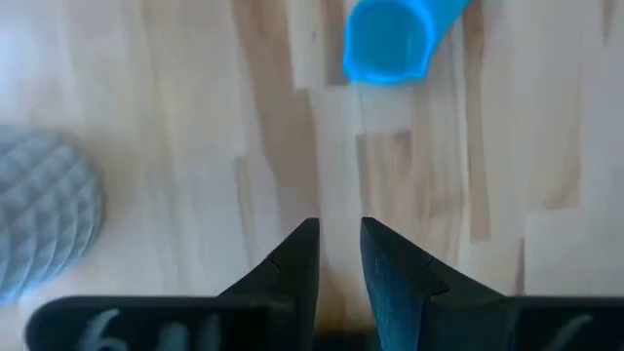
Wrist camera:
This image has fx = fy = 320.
Could you check if the spot at pixel x=393, y=93 is closer to the camera than 500mm?
Answer: yes
What's the depth of the spot at pixel x=181, y=224 in this frame? Use millimeters. Leave out the unit.
Answer: 268
For this image, determine the depth of the spot at pixel x=596, y=83. Use millimeters. Leave out the unit.
Answer: 242
What's the camera depth reading for the spot at pixel x=410, y=219? Use millimeters. Leave out the unit.
Answer: 261
I need to know: is the spot at pixel x=128, y=43 over 100mm from the camera?
Answer: yes
How far are the spot at pixel x=410, y=219 and the spot at pixel x=393, y=93 from each other? Use millimeters. Leave out the unit.
Answer: 104
